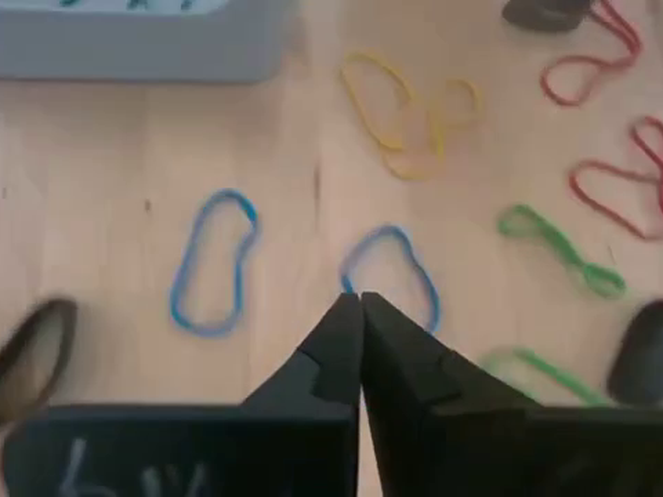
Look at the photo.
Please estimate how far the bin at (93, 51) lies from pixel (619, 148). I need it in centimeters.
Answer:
29.8 centimeters
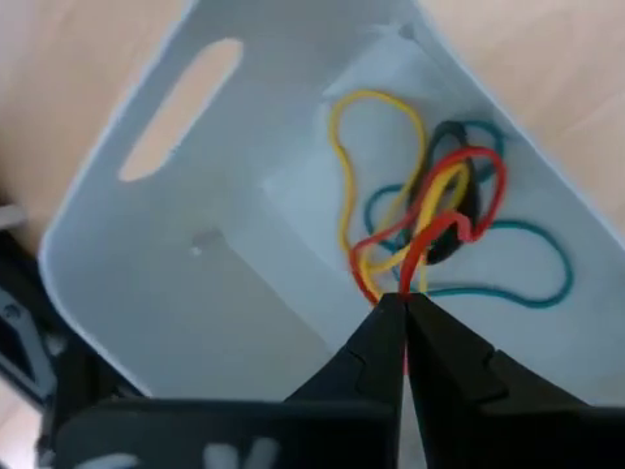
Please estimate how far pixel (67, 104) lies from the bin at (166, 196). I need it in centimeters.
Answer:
9.1 centimeters
